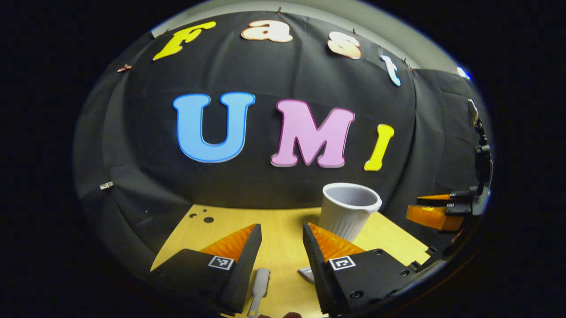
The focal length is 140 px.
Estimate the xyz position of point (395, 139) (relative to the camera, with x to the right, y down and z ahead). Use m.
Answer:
(0.539, -0.121, 0.506)

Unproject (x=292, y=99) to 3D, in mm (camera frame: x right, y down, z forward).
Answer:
(31, -218, 397)

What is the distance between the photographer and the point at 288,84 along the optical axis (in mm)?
378

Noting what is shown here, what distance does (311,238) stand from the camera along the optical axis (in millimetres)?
100

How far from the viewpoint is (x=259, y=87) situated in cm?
36.9

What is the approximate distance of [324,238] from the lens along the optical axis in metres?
0.098

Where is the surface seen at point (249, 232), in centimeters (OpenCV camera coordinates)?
(-2.9, 7.1, 10.9)

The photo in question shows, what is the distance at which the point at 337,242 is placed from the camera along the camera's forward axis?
0.290 feet

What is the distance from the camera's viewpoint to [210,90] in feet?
1.116

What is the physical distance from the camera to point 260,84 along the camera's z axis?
0.365 metres

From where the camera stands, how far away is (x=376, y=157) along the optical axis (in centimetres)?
52.3

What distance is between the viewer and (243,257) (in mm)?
71
